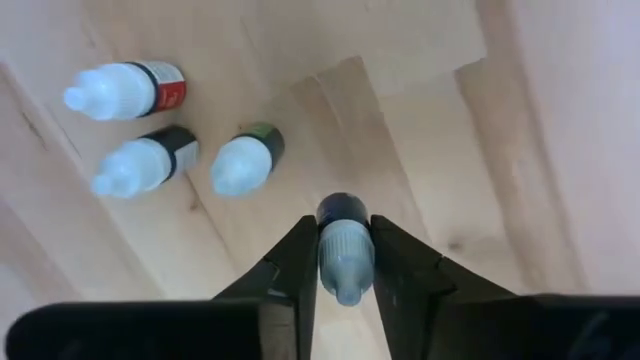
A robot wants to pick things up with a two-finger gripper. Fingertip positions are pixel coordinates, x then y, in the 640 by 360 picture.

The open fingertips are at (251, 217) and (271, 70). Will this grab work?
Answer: Yes

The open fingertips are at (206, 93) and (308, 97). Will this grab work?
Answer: No

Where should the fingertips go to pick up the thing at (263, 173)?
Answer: [[211, 146], [308, 150]]

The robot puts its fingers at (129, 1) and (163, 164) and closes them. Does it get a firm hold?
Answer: No

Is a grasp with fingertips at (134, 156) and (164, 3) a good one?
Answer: No

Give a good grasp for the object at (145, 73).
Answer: [[71, 79], [226, 100]]

